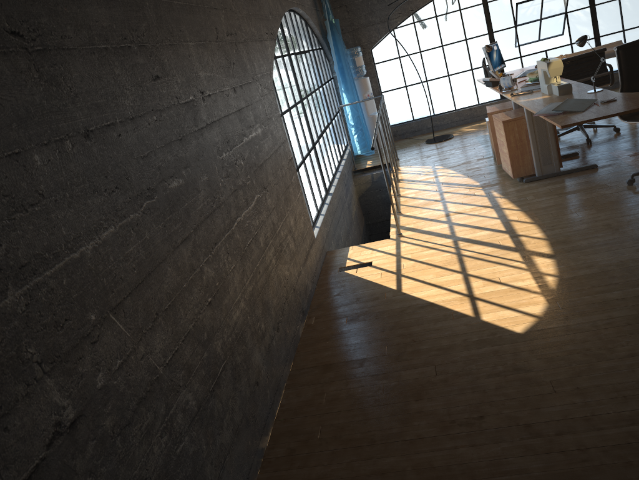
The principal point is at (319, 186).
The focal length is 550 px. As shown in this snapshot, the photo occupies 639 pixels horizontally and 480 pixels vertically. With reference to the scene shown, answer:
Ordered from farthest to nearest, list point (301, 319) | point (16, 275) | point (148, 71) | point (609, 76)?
point (609, 76)
point (301, 319)
point (148, 71)
point (16, 275)

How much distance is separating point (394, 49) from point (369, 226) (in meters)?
17.0

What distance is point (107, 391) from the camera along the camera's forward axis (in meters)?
1.41

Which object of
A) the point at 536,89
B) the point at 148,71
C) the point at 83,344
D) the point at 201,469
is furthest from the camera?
the point at 536,89

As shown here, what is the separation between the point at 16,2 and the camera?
1399 millimetres

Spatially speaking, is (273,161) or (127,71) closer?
(127,71)

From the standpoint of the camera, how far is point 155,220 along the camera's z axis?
1841mm

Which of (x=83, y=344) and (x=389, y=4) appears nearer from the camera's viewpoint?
(x=83, y=344)

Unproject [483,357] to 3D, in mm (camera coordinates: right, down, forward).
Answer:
(753, 787, 2532)

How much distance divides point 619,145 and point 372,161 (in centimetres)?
300

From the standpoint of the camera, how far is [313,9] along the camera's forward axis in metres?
6.90

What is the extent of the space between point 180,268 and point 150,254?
7.8 inches

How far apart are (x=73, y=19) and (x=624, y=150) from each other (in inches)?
186

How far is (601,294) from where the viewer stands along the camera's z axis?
2.77m

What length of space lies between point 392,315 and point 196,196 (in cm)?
147

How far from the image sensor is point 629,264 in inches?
117

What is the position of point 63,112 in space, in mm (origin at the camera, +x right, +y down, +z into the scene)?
(-691, -200, 1489)

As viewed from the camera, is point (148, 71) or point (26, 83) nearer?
point (26, 83)

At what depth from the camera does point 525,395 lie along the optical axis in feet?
7.28

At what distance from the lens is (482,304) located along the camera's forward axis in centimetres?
299

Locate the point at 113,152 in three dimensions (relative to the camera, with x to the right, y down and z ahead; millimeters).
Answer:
(-631, -103, 1684)

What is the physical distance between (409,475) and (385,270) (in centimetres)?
184

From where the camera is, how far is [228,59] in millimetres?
3014
